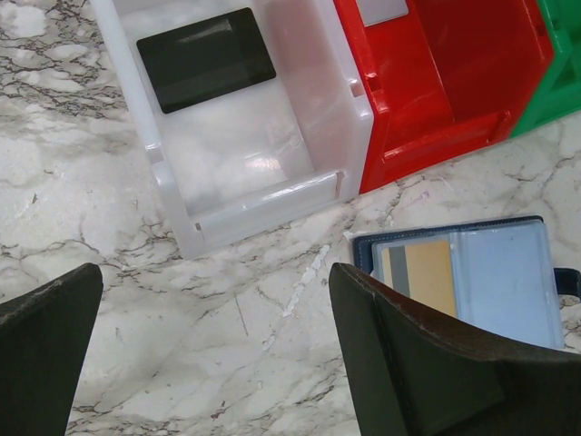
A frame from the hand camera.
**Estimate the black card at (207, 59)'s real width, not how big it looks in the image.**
Approximately 5.3 cm

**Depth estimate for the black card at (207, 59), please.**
Approximately 27.0 cm

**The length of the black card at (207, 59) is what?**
Approximately 8.4 cm

